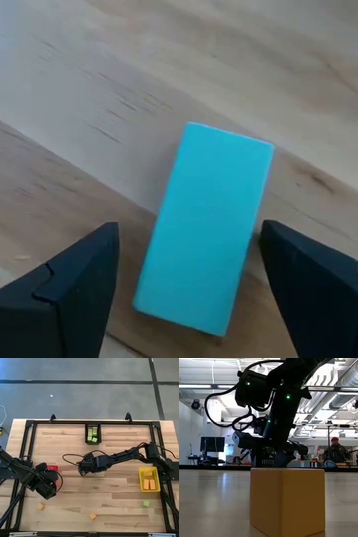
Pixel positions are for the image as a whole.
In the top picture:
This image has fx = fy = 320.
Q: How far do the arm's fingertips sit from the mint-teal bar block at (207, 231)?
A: 14 mm
